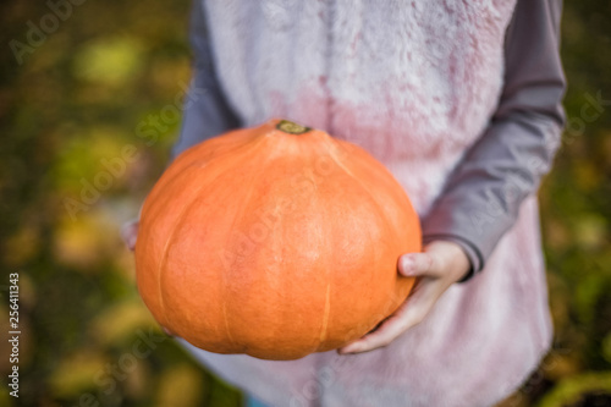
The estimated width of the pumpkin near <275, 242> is twenty-two centimetres.
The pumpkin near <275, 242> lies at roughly fifty-seven centimetres from the camera.
